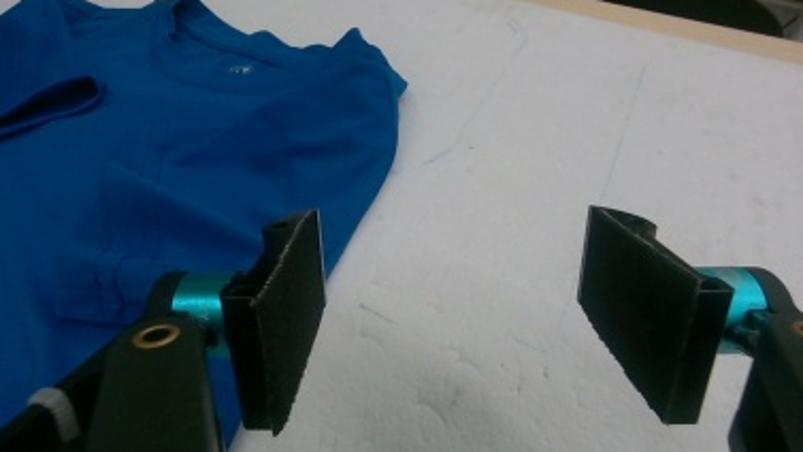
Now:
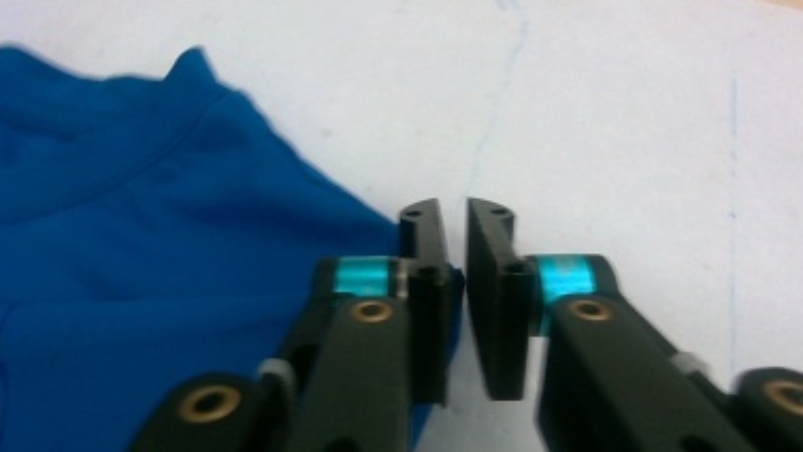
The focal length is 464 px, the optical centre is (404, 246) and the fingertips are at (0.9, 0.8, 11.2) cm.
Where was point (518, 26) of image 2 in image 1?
[522, 40]
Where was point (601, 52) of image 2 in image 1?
[569, 53]
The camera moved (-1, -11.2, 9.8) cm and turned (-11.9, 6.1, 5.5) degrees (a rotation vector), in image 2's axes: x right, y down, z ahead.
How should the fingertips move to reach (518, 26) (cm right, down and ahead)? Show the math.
In image 1: (522, 40)
Lens distortion: small
Corrected for the turn = (522, 40) rotated by (11.9, -6.1, -5.5) degrees = (455, -93)
Parallax in y = -93 - 26 = -119 px
Pixels from centre = -93 - 246 = -339 px
Depth = (focal length × move down - pixels from centre × move ahead) / parallax = (464 × (-11.2) - (-339) × 9.8) / (-119) = (-5196.8 - (-3322.2)) / (-119) = -1874.6 / (-119) = 15.8 cm
Right of the camera = (x - centre x) × depth / focal length = (518 - 404) × 15.8 / 464 = 3.9 cm
Down from the camera = (y - centre y) × depth / focal length = (26 - 246) × 15.8 / 464 = -7.5 cm
Offset = (right, down, depth) - fingertips = (3.9, -7.5, 15.8) - (0.9, 0.8, 11.2) = (3.0, -8.3, 4.6) cm
Is that point where the fingertips would close? no
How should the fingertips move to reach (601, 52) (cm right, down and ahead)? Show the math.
In image 1: (569, 53)
Lens distortion: small
Corrected for the turn = (569, 53) rotated by (11.9, -6.1, -5.5) degrees = (506, -79)
Parallax in y = -79 - 52 = -131 px
Pixels from centre = -79 - 246 = -325 px
Depth = (focal length × move down - pixels from centre × move ahead) / parallax = (464 × (-11.2) - (-325) × 9.8) / (-131) = (-5196.8 - (-3185)) / (-131) = -2011.8 / (-131) = 15.4 cm
Right of the camera = (x - centre x) × depth / focal length = (601 - 404) × 15.4 / 464 = 6.5 cm
Down from the camera = (y - centre y) × depth / focal length = (52 - 246) × 15.4 / 464 = -6.4 cm
Offset = (right, down, depth) - fingertips = (6.5, -6.4, 15.4) - (0.9, 0.8, 11.2) = (5.6, -7.2, 4.2) cm
Is that point where the fingertips would close? no
